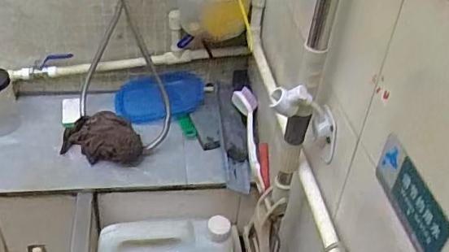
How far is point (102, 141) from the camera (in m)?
0.952
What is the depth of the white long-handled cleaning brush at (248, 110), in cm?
101.1
